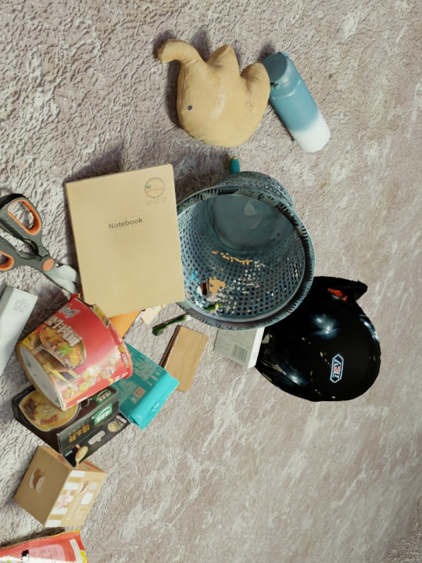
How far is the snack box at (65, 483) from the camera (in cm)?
109.8
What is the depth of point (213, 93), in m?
0.994
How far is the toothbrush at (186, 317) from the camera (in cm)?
126.1
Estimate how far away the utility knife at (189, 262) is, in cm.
119.8
